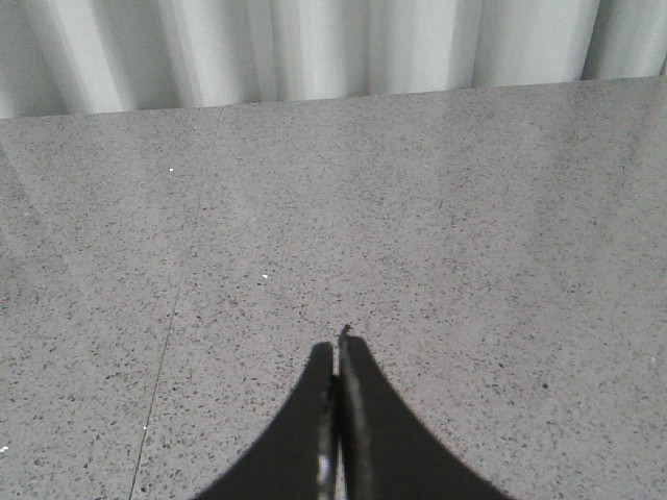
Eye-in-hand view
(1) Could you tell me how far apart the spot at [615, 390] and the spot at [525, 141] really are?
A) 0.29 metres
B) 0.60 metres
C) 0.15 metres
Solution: A
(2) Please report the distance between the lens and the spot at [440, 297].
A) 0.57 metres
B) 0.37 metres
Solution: B
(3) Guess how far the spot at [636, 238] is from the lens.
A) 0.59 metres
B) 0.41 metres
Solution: B
